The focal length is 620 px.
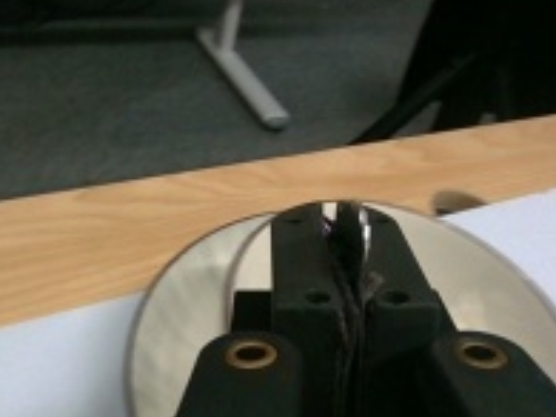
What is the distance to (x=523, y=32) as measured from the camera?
4.295ft

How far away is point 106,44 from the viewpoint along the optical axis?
1752 millimetres

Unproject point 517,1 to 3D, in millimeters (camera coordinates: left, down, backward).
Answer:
(-482, -415, -1268)

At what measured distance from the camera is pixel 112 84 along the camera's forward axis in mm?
1591

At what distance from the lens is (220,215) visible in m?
0.351

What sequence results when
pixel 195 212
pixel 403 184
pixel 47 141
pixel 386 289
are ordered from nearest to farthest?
1. pixel 386 289
2. pixel 195 212
3. pixel 403 184
4. pixel 47 141

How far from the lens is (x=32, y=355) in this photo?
9.13 inches

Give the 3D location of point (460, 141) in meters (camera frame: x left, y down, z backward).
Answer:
(-0.141, -0.052, -0.484)

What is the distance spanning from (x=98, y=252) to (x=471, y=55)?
1285 millimetres

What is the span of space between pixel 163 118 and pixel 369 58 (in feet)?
2.807

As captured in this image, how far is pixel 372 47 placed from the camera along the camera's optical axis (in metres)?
2.157

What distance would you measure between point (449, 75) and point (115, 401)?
4.429 feet

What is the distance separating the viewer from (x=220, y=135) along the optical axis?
152.2 centimetres

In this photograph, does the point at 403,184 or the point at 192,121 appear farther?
the point at 192,121

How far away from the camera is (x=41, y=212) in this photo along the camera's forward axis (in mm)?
319

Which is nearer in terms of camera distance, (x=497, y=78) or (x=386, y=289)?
(x=386, y=289)

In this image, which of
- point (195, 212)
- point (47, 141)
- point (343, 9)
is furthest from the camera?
point (343, 9)

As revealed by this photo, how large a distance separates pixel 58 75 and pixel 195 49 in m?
0.434

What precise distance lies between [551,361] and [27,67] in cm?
159.7

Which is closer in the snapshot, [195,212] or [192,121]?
[195,212]

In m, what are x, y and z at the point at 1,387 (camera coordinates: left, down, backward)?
(0.100, 0.065, -0.220)

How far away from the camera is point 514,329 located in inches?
8.39
